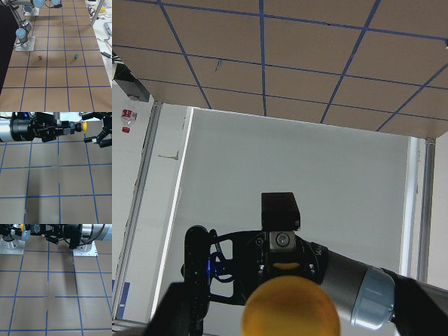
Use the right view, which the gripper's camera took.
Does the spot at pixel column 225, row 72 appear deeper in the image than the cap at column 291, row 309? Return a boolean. true
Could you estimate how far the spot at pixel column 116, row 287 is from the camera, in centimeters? 130.8 centimeters
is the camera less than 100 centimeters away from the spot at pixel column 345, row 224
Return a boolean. false
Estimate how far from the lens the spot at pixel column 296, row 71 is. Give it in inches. 41.2 inches
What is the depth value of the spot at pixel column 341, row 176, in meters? 2.212 meters
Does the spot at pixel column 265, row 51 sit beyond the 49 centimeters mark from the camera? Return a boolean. true
